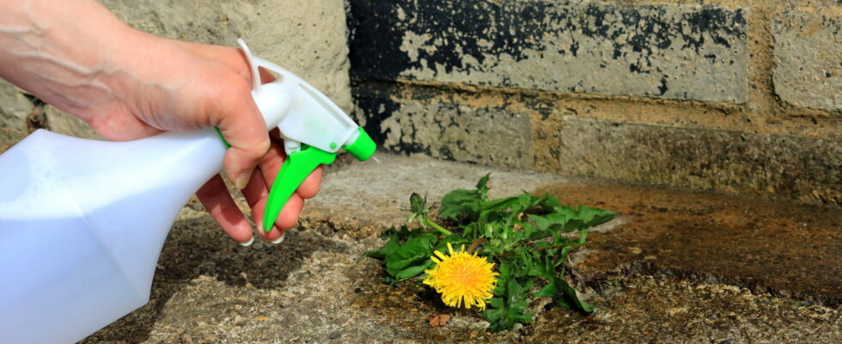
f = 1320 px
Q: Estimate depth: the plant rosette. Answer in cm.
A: The plant rosette sits about 97.2 cm away.
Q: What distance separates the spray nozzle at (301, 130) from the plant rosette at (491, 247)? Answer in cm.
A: Around 18.2 cm.
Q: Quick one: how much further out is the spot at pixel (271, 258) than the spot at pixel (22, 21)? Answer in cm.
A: It's 19.7 cm farther away.
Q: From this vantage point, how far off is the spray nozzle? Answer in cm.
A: I'd say 87.6 cm.
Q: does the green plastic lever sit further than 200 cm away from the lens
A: nope
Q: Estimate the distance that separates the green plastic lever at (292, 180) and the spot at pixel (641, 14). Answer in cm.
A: Around 37.8 cm, point to point.
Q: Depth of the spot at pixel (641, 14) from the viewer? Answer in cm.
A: 111.3 cm, roughly.
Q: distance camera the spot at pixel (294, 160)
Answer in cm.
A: I'd estimate 88.5 cm.
